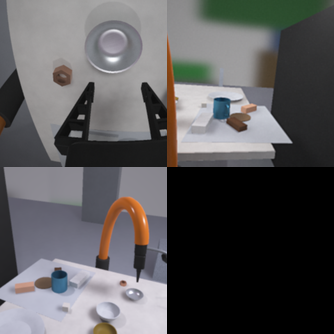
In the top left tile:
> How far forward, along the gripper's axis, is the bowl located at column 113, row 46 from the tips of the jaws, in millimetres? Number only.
102
